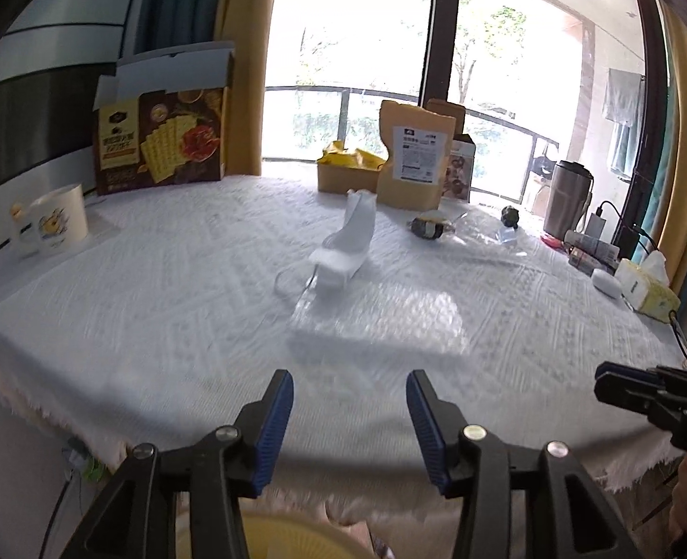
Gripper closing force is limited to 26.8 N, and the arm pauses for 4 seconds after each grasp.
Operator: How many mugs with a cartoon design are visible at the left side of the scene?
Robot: One mug.
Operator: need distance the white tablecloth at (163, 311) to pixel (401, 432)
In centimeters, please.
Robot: 19.9 centimeters
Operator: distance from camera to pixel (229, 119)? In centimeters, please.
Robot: 57.3 centimeters
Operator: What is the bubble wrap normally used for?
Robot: It is normally used to cushion and protect fragile items during packing or shipping.
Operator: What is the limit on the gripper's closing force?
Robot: The gripper's closing force is limited to 26.8 N.
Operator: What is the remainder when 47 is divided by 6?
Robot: The remainder is 5.
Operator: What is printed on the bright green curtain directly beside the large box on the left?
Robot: That curtain is yellow-brown, not green.
